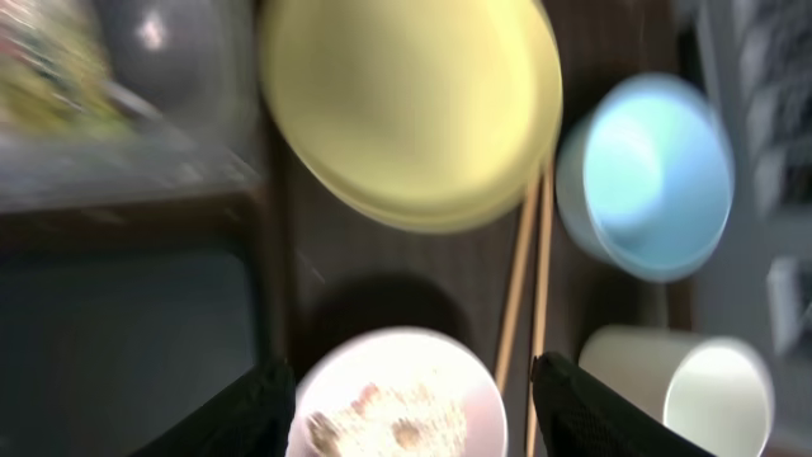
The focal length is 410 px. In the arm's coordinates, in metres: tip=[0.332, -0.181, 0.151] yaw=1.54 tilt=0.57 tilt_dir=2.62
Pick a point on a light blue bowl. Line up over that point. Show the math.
Light blue bowl: at (643, 172)
Going straight down, the gripper lands at: (331, 295)
Offset right in the picture ≈ 0.225 m
Offset up in the picture ≈ 0.087 m
Picture right, in the arm's axes = (cos(yaw), sin(yaw)) = (cos(1.54), sin(1.54)) = (0.031, 1.000)
Picture up, in the arm's axes = (-sin(yaw), cos(yaw)) = (-1.000, 0.031)
Move = offset right × picture right + offset up × picture up = 0.225 × (0.031, 1.000) + 0.087 × (-1.000, 0.031) = (-0.080, 0.228) m
New position = tip + move = (0.332, -0.181) + (-0.080, 0.228) = (0.252, 0.047) m
Distance to move = √((-0.080)² + 0.228²) = 0.242 m
Lined up already (within 0.02 m)? 0.242 ≥ 0.02, so no
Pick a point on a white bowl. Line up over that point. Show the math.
White bowl: at (385, 354)
Going straight down, the gripper lands at: (331, 295)
Offset right in the picture ≈ 0.032 m
Offset up in the picture ≈ -0.035 m
Picture right, in the arm's axes = (cos(yaw), sin(yaw)) = (cos(1.54), sin(1.54)) = (0.031, 1.000)
Picture up, in the arm's axes = (-sin(yaw), cos(yaw)) = (-1.000, 0.031)
Move = offset right × picture right + offset up × picture up = 0.032 × (0.031, 1.000) + (-0.035) × (-1.000, 0.031) = (0.036, 0.031) m
New position = tip + move = (0.332, -0.181) + (0.036, 0.031) = (0.368, -0.150) m
Distance to move = √(0.036² + 0.031²) = 0.048 m
Lined up already (within 0.02 m)? 0.048 ≥ 0.02, so no
